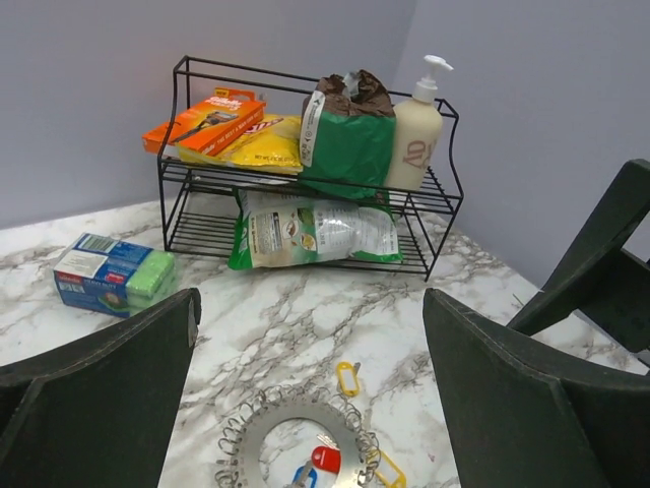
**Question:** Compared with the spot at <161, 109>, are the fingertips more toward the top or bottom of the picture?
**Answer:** bottom

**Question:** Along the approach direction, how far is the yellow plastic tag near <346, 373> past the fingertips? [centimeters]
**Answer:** 12.1

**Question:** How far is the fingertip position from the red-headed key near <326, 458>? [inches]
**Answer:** 13.2

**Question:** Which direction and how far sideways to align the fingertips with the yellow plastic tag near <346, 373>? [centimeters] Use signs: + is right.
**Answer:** 3.1

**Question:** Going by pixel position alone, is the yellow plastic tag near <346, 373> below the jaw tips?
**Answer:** yes

